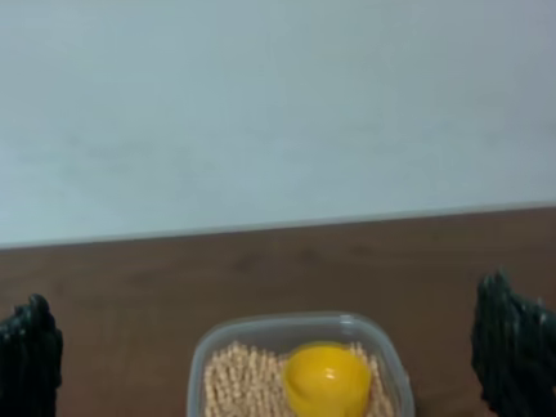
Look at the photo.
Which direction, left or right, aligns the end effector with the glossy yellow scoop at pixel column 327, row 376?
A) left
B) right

B

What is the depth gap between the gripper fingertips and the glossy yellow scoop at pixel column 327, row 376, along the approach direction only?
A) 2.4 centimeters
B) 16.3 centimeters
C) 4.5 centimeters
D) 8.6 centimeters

B

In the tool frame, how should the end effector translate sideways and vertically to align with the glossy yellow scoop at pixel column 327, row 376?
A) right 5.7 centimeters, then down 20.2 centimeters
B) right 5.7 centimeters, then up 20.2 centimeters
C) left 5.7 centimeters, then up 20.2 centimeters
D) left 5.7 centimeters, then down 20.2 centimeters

A

